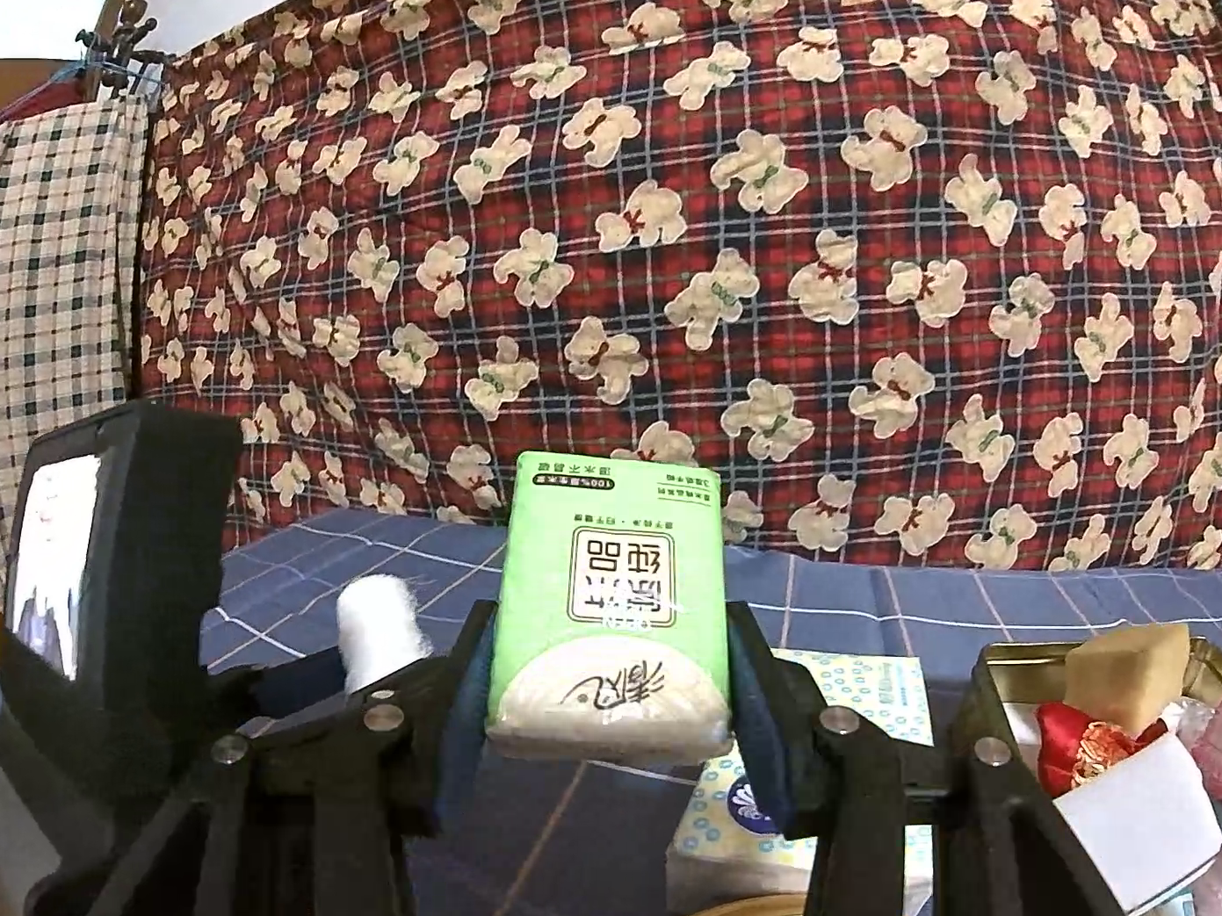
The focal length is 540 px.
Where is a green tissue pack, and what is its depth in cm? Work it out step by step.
Position in the image: (612, 621)
Edges: (499, 603), (724, 612)
Apparent size = √((724 - 499)² + (612 - 603)²) = 225 px
Real size ≈ 4.6 cm
Depth = focal length · real size / apparent size = 540 · 4.6 / 225 = 11.0 cm
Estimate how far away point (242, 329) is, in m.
0.632
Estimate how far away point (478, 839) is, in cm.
19.0
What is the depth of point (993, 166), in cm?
31.2
